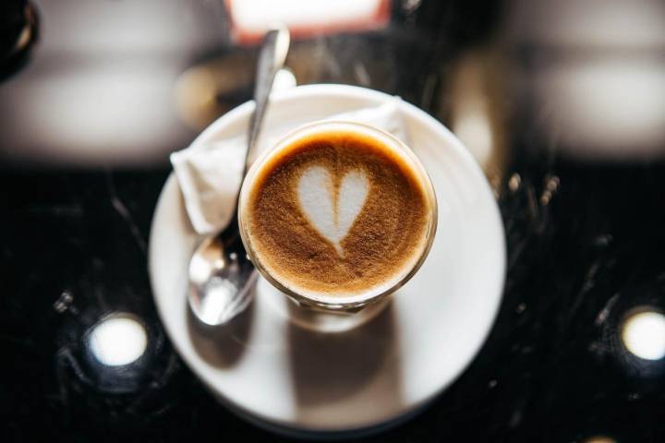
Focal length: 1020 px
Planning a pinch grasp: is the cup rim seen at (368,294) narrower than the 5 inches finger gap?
yes

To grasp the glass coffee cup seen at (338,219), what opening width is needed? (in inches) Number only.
3

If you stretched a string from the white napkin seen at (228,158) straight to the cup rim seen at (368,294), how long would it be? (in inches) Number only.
3

